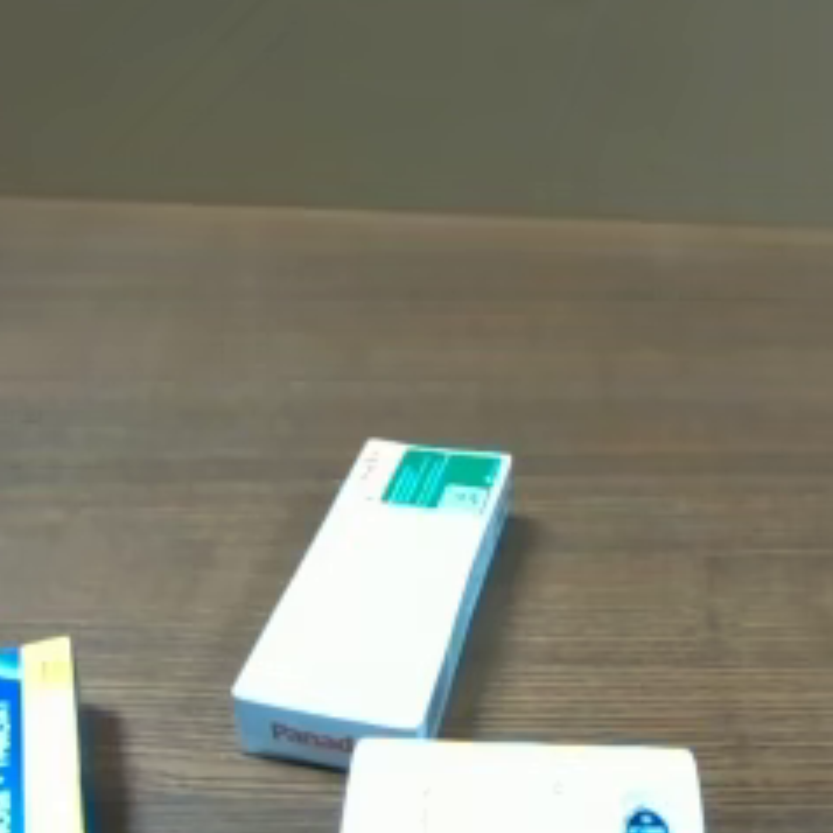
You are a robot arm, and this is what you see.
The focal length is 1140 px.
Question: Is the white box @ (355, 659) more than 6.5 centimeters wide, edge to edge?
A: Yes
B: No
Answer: B

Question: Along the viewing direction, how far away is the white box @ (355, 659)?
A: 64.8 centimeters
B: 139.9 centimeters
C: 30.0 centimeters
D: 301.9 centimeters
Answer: C

